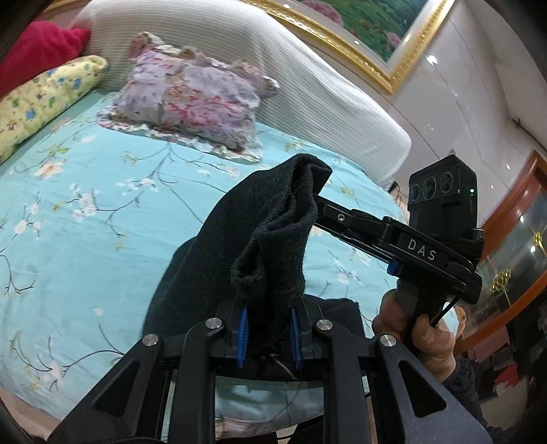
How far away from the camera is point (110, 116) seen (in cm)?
37.1

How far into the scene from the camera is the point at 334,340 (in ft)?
0.223

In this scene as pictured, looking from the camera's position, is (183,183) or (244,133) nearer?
(183,183)

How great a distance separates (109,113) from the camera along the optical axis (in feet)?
1.205

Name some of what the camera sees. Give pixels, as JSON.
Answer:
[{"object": "bed", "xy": [85, 211]}, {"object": "black pants", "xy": [239, 239]}]

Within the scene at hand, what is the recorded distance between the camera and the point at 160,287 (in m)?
0.243

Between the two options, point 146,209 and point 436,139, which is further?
point 436,139

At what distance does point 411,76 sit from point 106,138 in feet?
4.144

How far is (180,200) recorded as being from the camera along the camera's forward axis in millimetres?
354

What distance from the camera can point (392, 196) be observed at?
3.568ft

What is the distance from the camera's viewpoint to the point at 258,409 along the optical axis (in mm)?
191

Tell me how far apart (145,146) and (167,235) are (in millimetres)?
245

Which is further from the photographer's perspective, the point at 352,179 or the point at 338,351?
the point at 352,179

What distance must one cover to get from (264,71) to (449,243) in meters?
0.622

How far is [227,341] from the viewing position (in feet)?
0.242

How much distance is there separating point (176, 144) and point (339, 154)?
23.27 inches

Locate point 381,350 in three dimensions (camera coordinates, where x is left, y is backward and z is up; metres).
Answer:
(-0.042, -0.062, -0.046)

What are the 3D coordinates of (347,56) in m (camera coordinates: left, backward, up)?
(-0.321, -0.607, 0.716)
